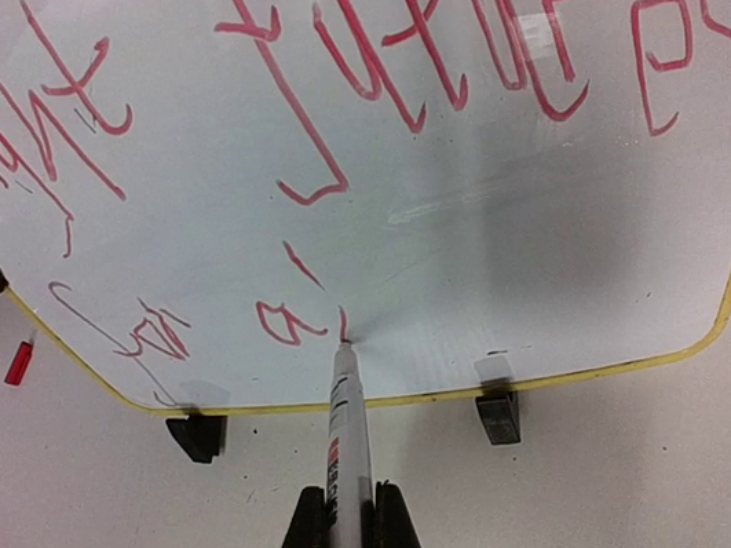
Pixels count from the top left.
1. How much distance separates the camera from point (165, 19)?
93 millimetres
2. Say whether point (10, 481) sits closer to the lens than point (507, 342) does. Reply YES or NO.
NO
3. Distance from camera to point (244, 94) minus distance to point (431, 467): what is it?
-99 millimetres
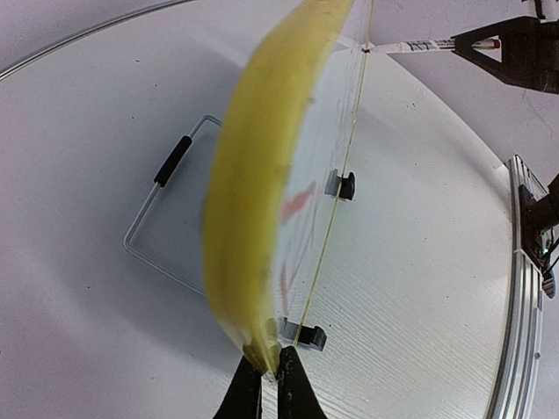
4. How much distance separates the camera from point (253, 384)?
70 millimetres
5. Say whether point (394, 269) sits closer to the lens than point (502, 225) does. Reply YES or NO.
YES
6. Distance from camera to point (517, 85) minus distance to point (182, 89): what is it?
-109 millimetres
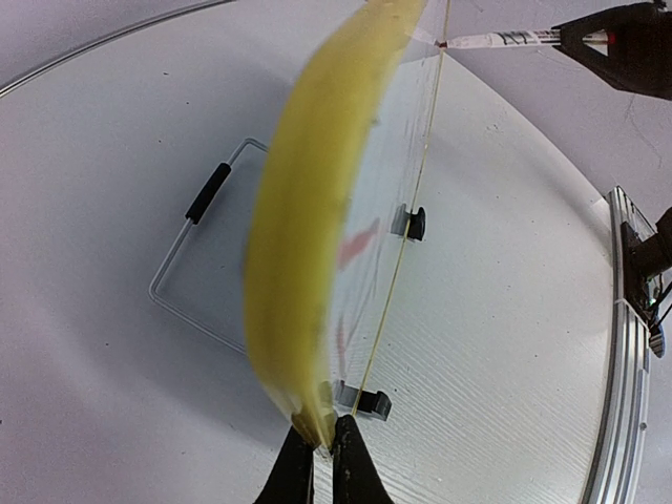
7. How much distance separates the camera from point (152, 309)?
207 millimetres
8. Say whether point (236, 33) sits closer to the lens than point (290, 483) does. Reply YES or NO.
NO
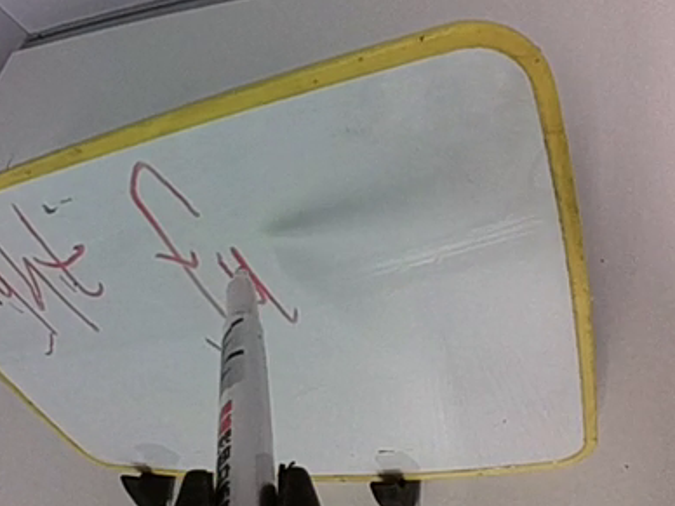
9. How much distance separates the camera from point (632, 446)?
265 millimetres
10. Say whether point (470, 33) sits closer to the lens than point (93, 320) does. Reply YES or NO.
YES
